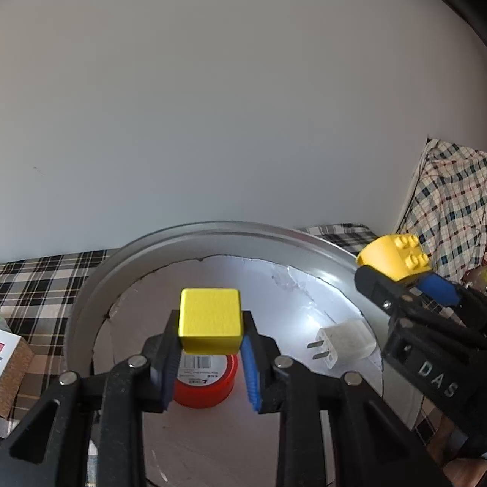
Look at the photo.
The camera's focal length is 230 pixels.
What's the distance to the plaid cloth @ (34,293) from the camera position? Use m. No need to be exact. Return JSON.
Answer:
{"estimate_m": 0.23}
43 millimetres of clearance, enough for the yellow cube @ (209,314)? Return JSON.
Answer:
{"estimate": true}
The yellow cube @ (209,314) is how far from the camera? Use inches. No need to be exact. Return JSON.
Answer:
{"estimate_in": 4}
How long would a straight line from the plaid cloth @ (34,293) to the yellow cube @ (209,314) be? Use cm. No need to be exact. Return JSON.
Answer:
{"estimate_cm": 25}
